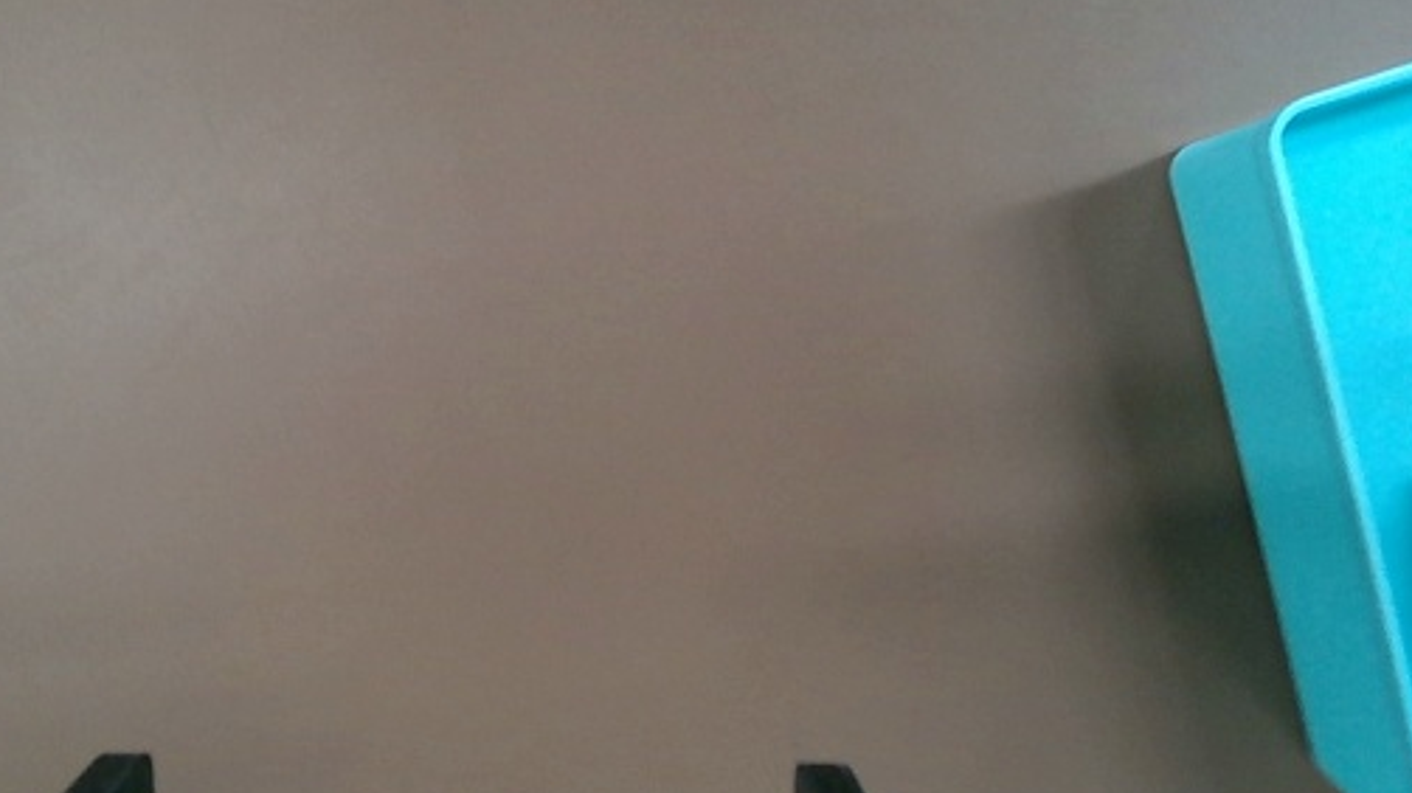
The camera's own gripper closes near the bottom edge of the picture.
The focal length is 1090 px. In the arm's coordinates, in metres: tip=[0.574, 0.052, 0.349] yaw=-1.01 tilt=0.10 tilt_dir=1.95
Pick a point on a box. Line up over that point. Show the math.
Box: pixel (1337, 409)
Where the gripper would land: (602, 440)
Offset right in the image ≈ 0.272 m
Offset up in the image ≈ 0.024 m
Image right, in the arm's axes = (cos(yaw), sin(yaw)) = (cos(-1.01), sin(-1.01)) = (0.532, -0.847)
Image up, in the arm's axes = (-sin(yaw), cos(yaw)) = (0.847, 0.532)
Move = offset right × image right + offset up × image up = 0.272 × (0.532, -0.847) + 0.024 × (0.847, 0.532) = (0.165, -0.218) m
Goal = tip + move = (0.574, 0.052) + (0.165, -0.218) = (0.739, -0.166) m
Length of the move = √(0.165² + (-0.218)²) = 0.273 m
Lined up before moving (within 0.02 m)? 0.273 ≥ 0.02, so no
